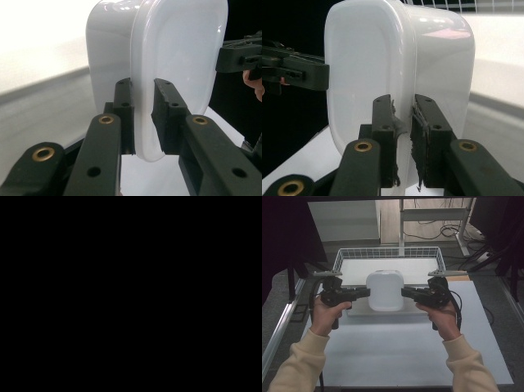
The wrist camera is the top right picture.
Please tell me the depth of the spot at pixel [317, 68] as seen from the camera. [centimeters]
18.2cm

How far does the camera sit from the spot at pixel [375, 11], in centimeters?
12.9cm

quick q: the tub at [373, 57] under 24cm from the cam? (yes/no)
yes

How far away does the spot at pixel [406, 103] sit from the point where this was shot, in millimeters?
123mm

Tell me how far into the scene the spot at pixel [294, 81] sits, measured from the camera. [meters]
0.187m

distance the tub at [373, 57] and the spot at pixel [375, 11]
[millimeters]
30mm

